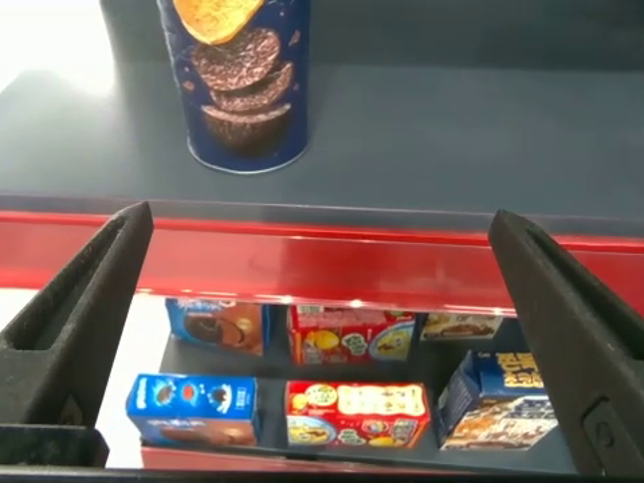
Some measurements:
deeper of the orange box located at (341, 413) and the blue can located at (236, 39) - the orange box
the orange box located at (341, 413) major axis length - 15.3 cm
measured distance the orange box located at (341, 413) to the blue can located at (236, 39) - 39.6 cm
